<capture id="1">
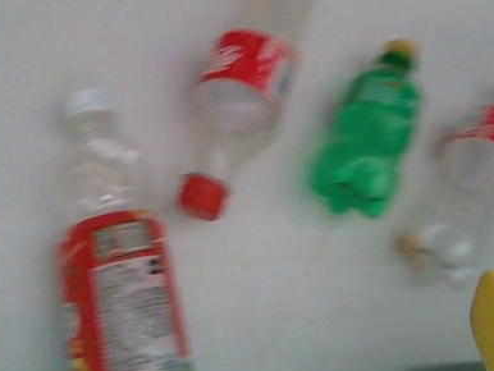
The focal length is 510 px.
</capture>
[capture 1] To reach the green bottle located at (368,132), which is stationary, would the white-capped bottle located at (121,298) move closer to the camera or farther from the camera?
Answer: Farther
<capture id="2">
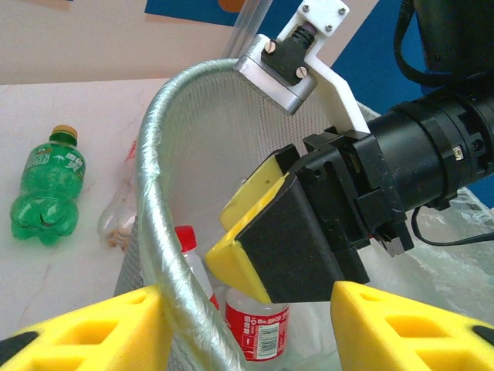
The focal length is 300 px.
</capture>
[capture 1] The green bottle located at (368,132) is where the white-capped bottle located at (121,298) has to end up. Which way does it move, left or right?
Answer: Right
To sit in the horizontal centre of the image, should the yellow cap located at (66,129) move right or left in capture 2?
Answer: Right
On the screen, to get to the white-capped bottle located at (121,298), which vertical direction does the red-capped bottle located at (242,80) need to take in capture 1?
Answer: Down
